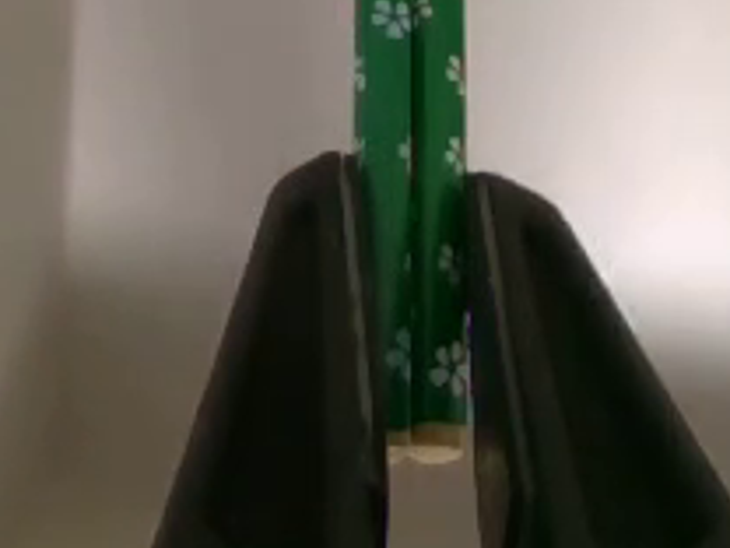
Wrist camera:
Camera-to-spot at (584, 184) range? Measure in cm. Roughly is fine. Tell me briefly.
Answer: About 30 cm from the camera.
What's the depth to the spot at (689, 114)? Measure in cm. Roughly is fine. Tell me briefly.
Answer: Estimated at 29 cm.
From this vantage point, how far off is the spot at (321, 96)? Measure in cm. Roughly is fine. Tell me briefly.
Answer: Roughly 30 cm.
dist the spot at (584, 184) to the spot at (321, 96)? Measure in cm. Roughly is fine. Tell me briefly.
Answer: 7 cm
At what distance from the camera does the spot at (173, 321) appear? Measure in cm. Roughly is fine. Answer in a sentence.
Answer: The depth is 32 cm.
How far is the spot at (226, 124) from the spot at (173, 321)? Measure in cm. Roughly is fine. Tell me briefly.
Answer: Roughly 6 cm in a straight line.
